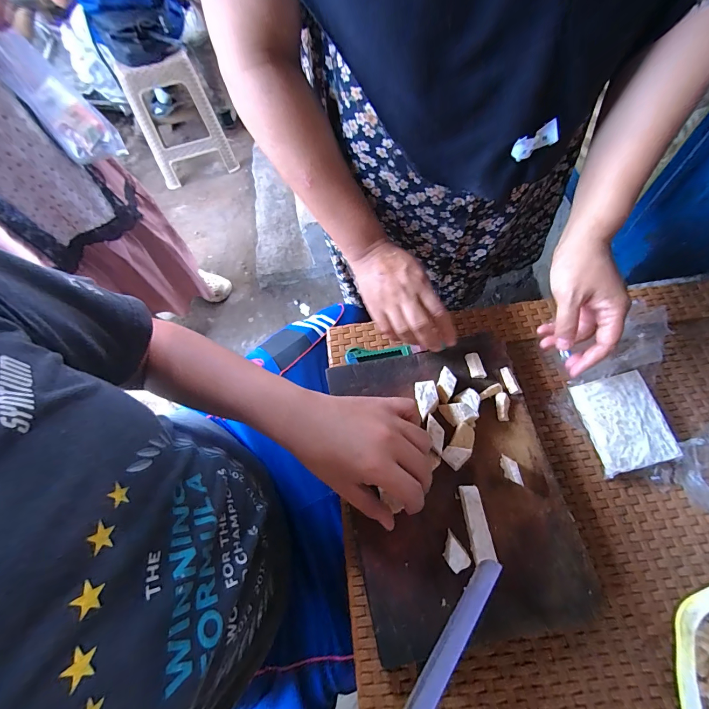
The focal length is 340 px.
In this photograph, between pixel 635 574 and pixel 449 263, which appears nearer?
pixel 635 574

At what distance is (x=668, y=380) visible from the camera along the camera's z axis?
0.438 metres

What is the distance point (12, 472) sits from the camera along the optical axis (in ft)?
0.579

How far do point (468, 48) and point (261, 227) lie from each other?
131.9cm

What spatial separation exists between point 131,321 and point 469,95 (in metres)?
0.374

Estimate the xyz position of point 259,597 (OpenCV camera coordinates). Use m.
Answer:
(-0.097, 0.246, 0.341)

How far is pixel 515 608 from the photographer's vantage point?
0.325 m

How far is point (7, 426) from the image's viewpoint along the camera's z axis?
182 millimetres

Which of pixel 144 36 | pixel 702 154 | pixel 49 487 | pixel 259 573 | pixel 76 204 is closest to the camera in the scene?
pixel 49 487

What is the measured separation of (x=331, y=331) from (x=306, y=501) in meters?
0.257

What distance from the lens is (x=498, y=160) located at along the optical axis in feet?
1.082

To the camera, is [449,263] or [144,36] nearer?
[449,263]

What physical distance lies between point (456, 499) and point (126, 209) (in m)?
1.028

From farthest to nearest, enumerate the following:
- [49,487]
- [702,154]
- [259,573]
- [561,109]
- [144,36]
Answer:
[144,36] > [702,154] > [259,573] > [561,109] > [49,487]

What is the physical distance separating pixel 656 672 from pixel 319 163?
60.7 cm

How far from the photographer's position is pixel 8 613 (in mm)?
159

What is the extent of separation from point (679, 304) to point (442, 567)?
18.98 inches

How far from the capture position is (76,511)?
196 mm

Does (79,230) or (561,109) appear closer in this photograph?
(561,109)

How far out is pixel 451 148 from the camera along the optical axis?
0.328m

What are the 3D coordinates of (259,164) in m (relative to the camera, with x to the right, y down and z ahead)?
(-0.449, -0.901, 1.594)

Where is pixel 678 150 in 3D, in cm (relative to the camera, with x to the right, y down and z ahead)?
(41.0, -25.9, 42.6)

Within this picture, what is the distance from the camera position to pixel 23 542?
171mm
